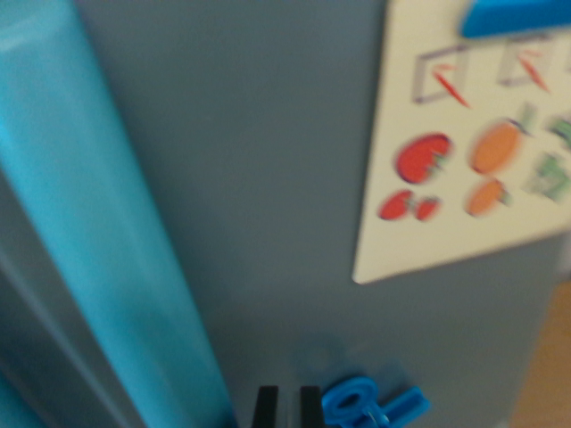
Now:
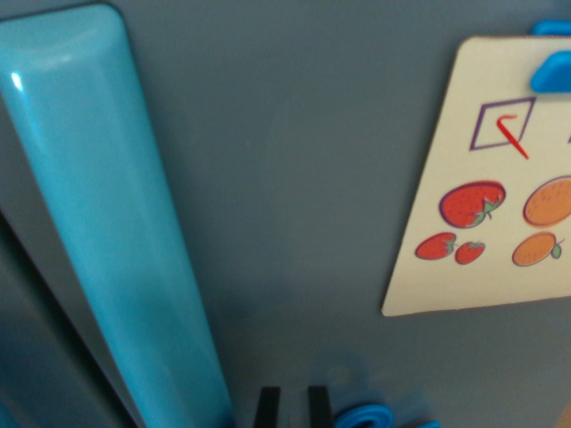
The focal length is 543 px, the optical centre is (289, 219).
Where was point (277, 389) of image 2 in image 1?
on the gripper
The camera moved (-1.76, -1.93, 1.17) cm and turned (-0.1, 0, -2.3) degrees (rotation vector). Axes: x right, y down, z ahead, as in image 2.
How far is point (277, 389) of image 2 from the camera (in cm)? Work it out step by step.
Same point in image 1: it moves with the camera, so can't triangulate
Depth ≈ 14.4 cm
